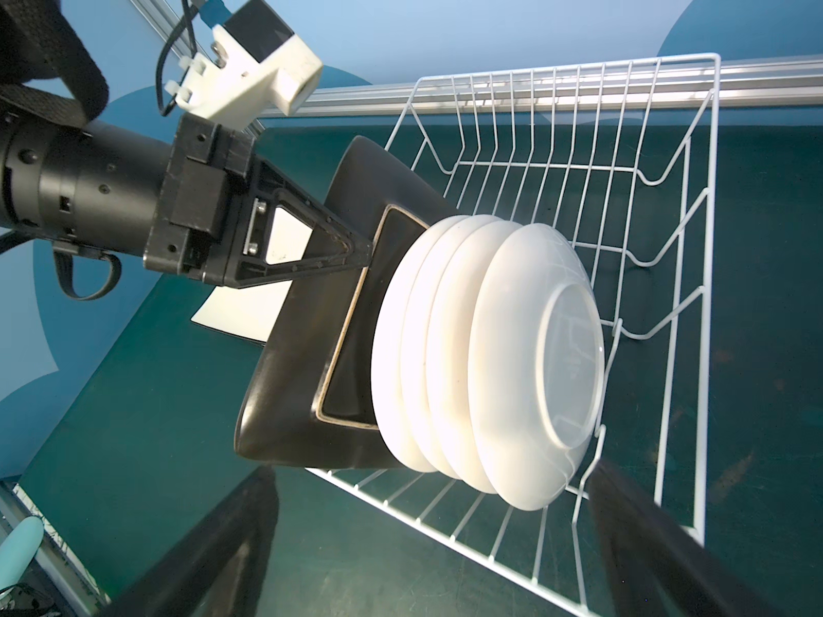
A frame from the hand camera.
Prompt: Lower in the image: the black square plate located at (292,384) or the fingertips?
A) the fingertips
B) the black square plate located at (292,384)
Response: A)

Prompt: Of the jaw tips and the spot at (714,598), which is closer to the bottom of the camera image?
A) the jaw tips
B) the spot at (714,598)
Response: B)

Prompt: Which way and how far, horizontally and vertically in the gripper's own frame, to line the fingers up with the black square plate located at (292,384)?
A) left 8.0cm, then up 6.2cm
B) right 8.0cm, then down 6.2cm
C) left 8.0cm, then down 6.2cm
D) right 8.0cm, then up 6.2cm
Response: C)

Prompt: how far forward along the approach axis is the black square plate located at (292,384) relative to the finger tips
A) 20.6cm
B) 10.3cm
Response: B)

